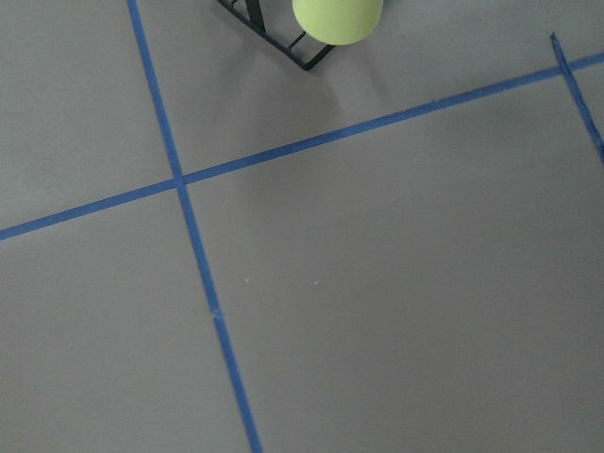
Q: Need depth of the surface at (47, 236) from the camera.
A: 43.4 centimeters.
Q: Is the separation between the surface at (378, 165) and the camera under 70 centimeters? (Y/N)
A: Y.
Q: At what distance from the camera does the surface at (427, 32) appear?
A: 44.9 centimeters.
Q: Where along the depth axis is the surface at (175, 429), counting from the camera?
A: 40.3 centimeters.
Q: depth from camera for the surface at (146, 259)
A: 42.7 centimeters.
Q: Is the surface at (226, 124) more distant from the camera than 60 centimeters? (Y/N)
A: N.
